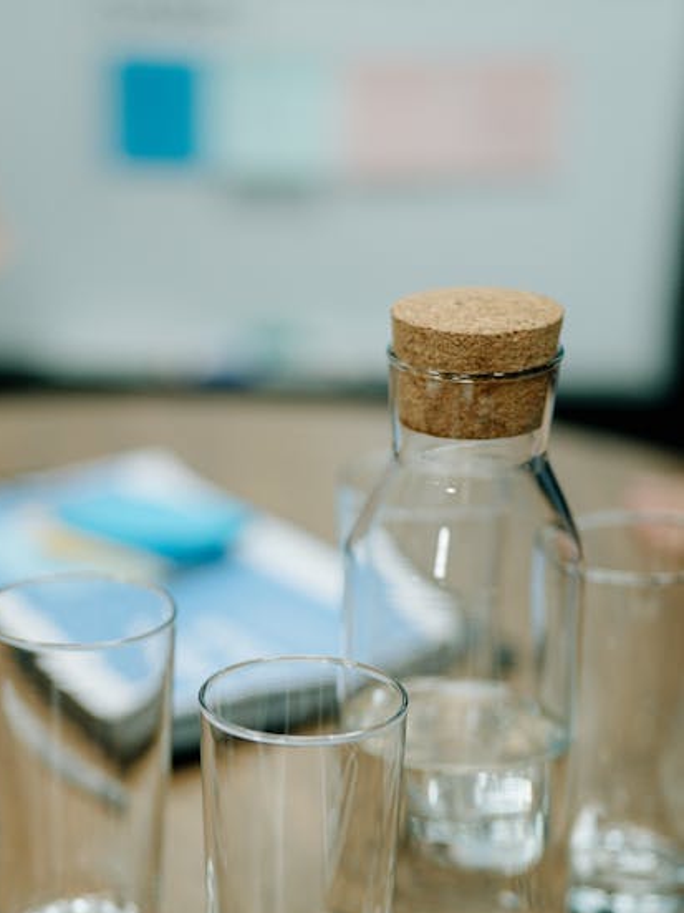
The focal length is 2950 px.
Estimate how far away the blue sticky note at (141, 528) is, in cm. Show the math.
Edge pixels: (60, 516), (238, 533)
Actual span ≈ 8.9 cm
Span in pixels = √((238 − 60)² + (533 − 516)²) = 179 px
Distance from the camera = focal length × actual span / span in pixels = 2950 × 8.9 / 179 = 146.7 cm
